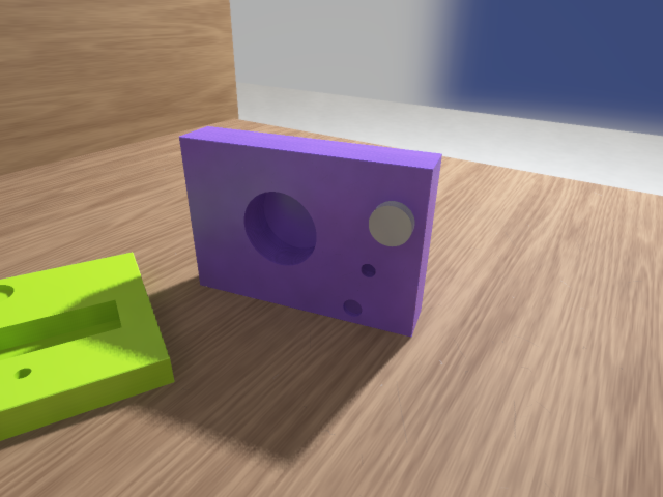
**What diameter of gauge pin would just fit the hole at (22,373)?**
0.008 m

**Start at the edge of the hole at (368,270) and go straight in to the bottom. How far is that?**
0.007 m

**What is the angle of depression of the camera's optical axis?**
28°

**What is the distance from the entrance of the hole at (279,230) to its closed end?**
0.028 m

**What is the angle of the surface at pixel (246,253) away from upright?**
0°

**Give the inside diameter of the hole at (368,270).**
0.010 m

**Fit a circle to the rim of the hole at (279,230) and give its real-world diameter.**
0.054 m

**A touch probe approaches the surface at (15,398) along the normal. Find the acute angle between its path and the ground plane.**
90°

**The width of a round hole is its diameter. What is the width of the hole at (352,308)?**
0.014 m

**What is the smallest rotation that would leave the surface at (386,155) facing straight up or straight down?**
0°

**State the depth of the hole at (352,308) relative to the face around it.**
0.004 m

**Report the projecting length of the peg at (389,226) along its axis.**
0.008 m

